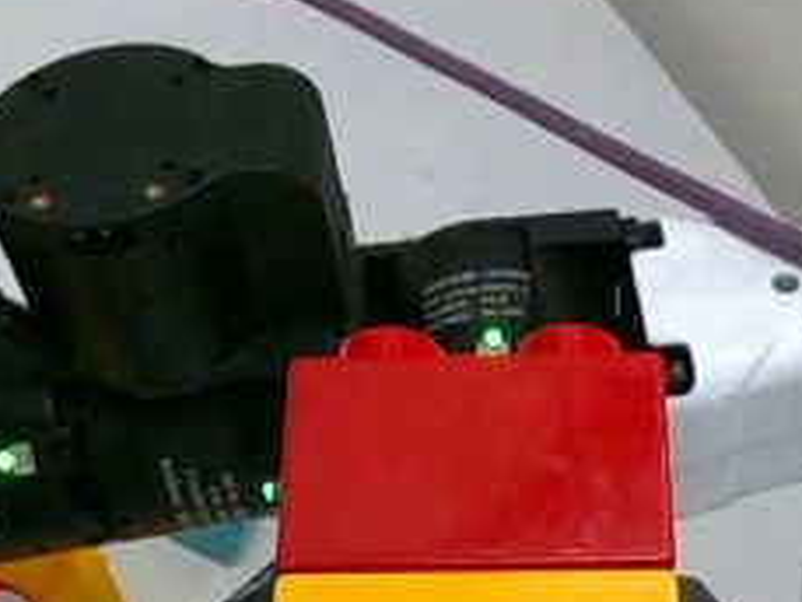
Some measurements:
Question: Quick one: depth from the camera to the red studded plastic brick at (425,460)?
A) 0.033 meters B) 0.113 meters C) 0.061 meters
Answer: B) 0.113 meters

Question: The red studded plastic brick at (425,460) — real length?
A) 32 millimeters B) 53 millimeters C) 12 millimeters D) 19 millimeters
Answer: A) 32 millimeters

